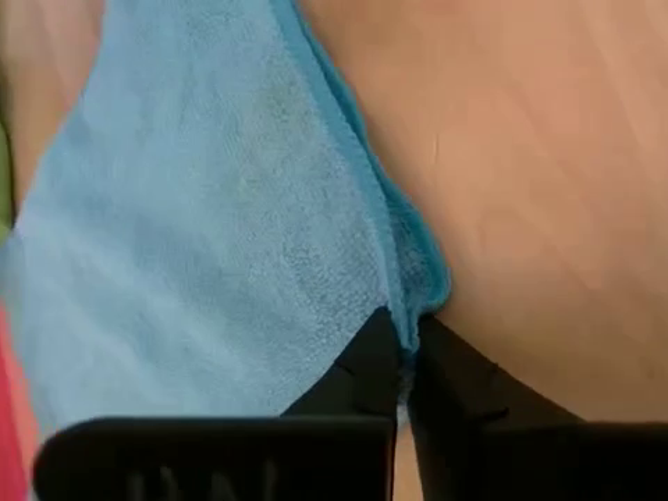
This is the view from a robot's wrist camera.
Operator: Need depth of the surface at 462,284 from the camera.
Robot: about 103 millimetres
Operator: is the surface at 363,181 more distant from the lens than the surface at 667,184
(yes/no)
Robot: yes
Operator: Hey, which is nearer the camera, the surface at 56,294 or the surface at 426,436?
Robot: the surface at 426,436
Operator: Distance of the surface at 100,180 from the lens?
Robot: about 221 millimetres
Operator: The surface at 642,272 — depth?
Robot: about 79 millimetres
